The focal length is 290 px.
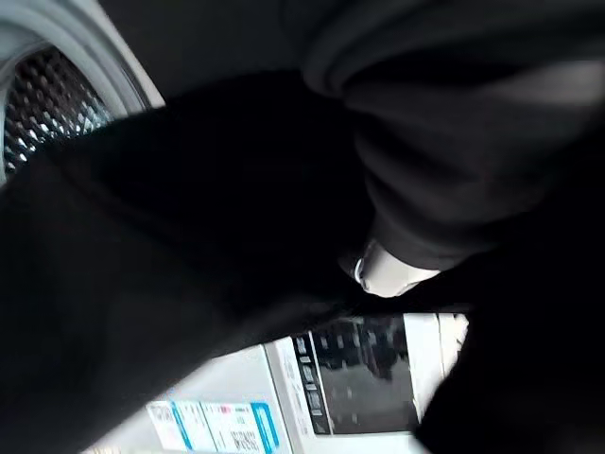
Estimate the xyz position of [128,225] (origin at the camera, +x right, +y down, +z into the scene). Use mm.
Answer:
(-69, -7, 113)

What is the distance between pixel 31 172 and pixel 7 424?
104 millimetres

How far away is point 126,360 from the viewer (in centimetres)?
9.5

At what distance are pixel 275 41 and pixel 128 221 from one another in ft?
0.34

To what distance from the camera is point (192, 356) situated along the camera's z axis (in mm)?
96

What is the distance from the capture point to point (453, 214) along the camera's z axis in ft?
0.20

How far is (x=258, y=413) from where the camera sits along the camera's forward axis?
30.0 centimetres

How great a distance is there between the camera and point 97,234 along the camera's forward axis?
0.12 meters

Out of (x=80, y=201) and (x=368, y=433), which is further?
(x=368, y=433)

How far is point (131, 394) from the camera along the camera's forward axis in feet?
0.32

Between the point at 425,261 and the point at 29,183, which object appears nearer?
the point at 425,261

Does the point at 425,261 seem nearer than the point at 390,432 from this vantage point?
Yes

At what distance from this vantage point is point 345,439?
11.42 inches

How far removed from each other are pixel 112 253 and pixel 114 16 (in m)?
0.13

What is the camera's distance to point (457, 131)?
0.160 ft

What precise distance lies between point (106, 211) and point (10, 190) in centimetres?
4.8

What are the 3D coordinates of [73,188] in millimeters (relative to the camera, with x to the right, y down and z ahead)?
(-96, -22, 120)

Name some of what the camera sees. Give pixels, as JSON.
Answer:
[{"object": "perforated drum", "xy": [39, 105]}]
